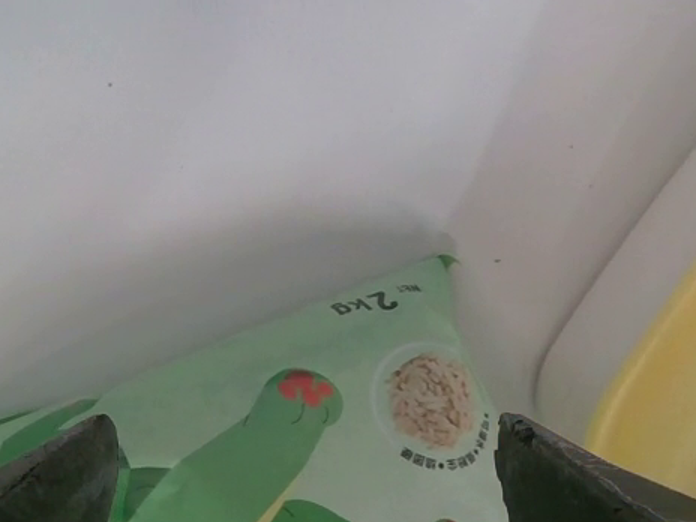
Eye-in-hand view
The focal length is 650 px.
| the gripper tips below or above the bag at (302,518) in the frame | above |
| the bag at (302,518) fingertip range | 67 mm |
